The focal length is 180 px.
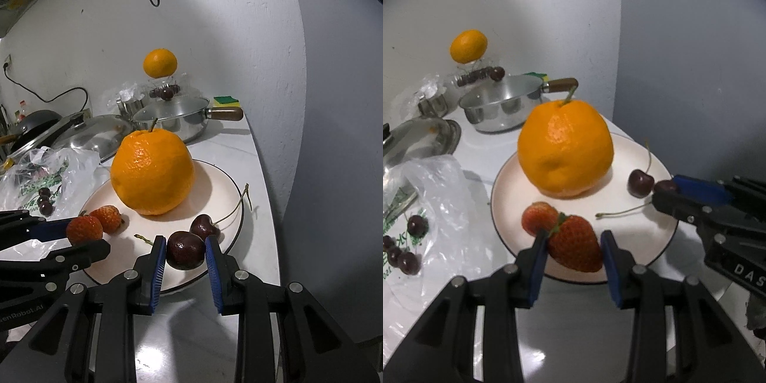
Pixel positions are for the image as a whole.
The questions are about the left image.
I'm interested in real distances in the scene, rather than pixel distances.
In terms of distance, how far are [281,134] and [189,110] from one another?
42.5cm

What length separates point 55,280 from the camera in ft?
0.252

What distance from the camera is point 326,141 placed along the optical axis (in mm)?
276

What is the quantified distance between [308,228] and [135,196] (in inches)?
16.47

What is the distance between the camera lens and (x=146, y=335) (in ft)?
0.371

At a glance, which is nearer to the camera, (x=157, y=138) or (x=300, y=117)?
(x=157, y=138)

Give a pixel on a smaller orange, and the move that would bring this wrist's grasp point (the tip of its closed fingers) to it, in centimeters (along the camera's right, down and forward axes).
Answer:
[160,63], offset (-7.4, -36.9, 25.2)

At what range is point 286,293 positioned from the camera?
0.203ft

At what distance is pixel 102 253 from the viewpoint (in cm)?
13.0

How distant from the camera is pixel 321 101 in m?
0.263

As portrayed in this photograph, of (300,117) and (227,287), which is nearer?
(227,287)

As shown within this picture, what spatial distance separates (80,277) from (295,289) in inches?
7.96

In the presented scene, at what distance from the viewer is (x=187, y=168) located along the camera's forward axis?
175mm

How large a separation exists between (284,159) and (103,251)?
2.392ft

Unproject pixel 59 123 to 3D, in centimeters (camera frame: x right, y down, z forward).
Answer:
(-46.3, -24.3, 48.4)

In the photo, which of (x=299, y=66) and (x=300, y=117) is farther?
(x=300, y=117)

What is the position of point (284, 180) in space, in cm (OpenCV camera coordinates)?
(41.5, -4.8, 73.7)

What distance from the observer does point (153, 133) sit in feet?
0.554
